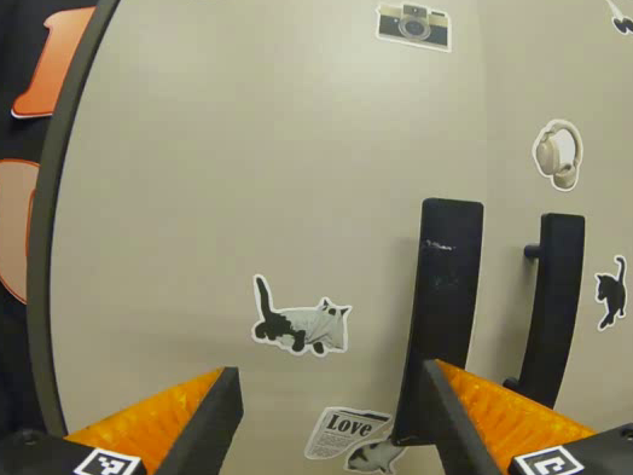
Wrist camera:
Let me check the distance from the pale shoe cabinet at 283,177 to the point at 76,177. 5.0 inches
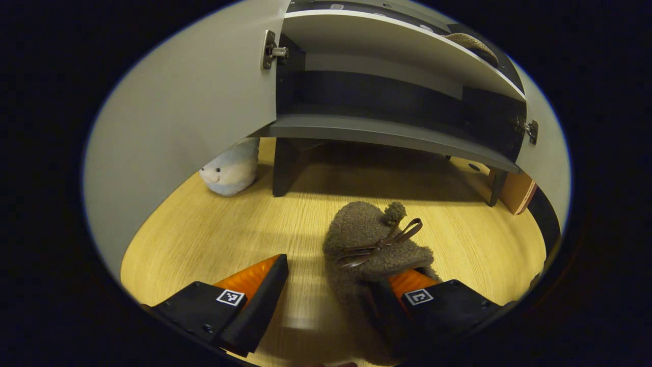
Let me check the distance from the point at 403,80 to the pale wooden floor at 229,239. 23.6 inches
